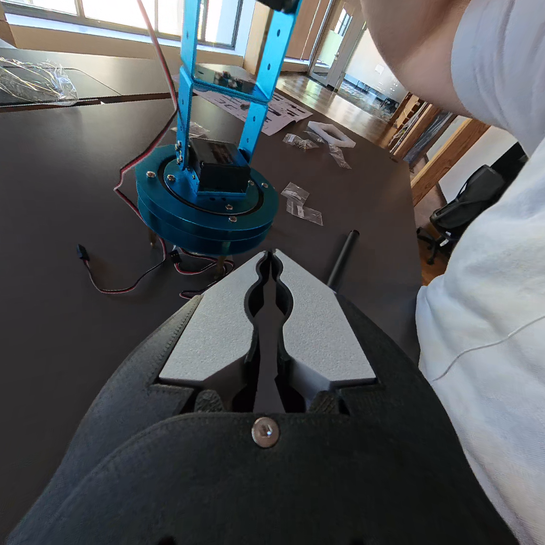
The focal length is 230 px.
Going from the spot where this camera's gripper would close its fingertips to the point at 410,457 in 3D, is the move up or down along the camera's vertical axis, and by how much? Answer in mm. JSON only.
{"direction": "down", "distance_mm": 52}

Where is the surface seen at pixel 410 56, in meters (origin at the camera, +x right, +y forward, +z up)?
(0.176, 0.293, 0.276)

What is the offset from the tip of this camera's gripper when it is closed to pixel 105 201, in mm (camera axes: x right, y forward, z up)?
(-175, 88, 60)

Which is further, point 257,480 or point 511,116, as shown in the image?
point 511,116

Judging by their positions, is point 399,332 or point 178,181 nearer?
point 178,181

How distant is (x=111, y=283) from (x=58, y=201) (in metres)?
0.111

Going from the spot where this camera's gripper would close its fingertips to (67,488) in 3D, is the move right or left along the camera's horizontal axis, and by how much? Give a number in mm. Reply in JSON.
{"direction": "left", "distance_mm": 40}

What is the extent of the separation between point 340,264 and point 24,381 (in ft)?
0.986

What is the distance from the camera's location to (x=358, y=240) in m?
0.370

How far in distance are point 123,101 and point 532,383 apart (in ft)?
2.089

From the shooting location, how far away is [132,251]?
0.705ft

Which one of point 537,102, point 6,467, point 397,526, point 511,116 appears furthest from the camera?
point 511,116

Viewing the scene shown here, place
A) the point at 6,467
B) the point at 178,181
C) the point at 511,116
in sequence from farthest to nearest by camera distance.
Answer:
the point at 511,116, the point at 178,181, the point at 6,467

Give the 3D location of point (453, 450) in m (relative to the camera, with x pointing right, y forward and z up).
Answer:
(0.040, 0.050, -0.039)

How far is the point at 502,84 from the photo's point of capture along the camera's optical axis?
9.33 inches

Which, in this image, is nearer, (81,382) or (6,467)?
(6,467)

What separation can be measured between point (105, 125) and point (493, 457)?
54.1 cm

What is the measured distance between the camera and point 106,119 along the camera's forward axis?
0.337m

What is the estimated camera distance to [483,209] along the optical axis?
2.326 m

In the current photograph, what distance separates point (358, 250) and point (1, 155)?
1.416ft

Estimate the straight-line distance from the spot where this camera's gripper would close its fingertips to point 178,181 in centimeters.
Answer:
9.4

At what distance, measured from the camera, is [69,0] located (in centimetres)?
257.9

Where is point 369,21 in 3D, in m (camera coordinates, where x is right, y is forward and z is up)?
(0.120, 0.282, 0.310)

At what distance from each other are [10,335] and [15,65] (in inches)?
16.81

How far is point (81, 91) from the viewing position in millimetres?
359

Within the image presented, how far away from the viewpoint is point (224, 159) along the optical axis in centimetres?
17.5

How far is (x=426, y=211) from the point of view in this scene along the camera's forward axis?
12.899ft
